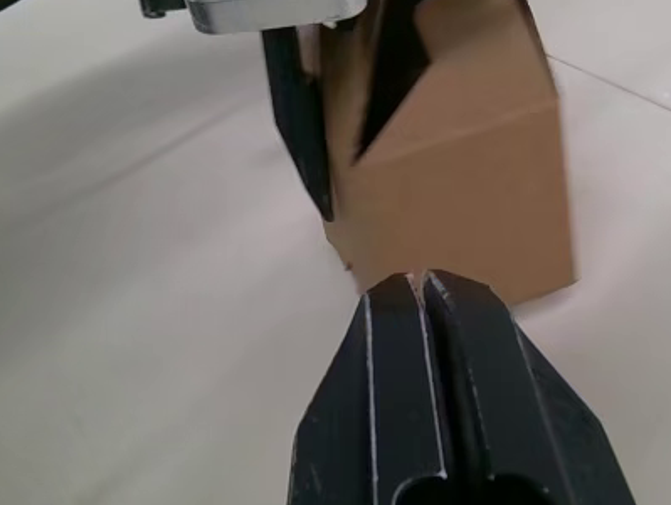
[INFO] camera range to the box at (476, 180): 17.3cm
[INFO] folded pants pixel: not in view
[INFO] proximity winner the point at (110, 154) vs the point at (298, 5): the point at (298, 5)
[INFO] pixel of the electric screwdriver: no electric screwdriver visible
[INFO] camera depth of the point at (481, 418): 6.2cm
